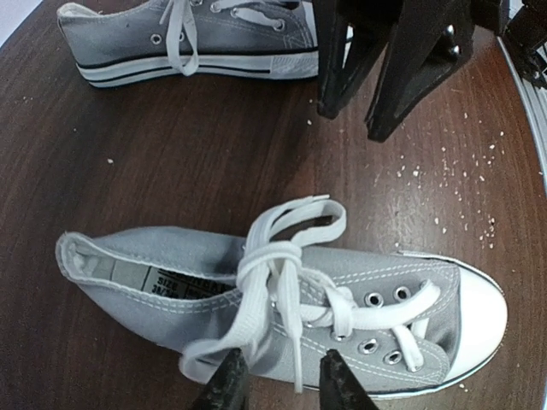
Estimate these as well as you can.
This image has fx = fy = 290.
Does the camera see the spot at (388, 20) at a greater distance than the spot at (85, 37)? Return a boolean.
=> False
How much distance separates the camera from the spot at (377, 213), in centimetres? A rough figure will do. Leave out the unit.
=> 19
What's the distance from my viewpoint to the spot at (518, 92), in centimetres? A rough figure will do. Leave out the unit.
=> 27
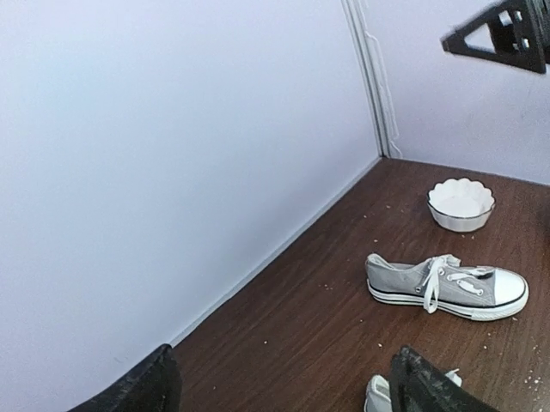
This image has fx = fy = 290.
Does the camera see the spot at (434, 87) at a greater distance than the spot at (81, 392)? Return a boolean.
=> True
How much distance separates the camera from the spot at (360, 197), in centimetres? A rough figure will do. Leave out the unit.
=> 68
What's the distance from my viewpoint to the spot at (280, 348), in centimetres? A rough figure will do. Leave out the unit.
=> 41
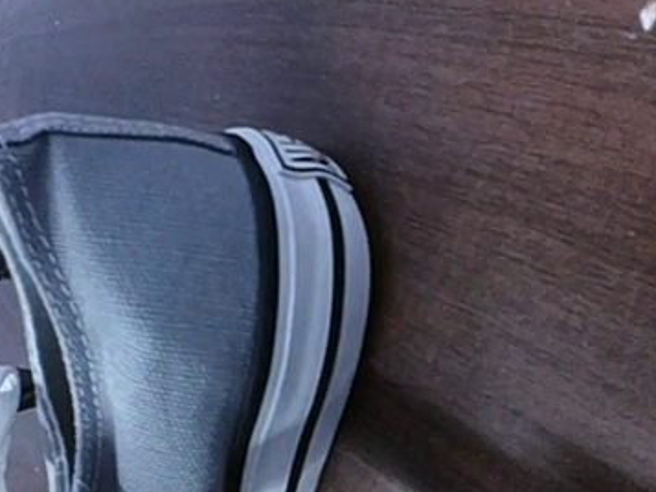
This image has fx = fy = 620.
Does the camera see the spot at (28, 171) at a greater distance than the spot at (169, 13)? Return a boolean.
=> False
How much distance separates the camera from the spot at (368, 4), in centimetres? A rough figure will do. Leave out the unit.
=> 13
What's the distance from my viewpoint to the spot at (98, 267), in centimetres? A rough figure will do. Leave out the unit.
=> 10
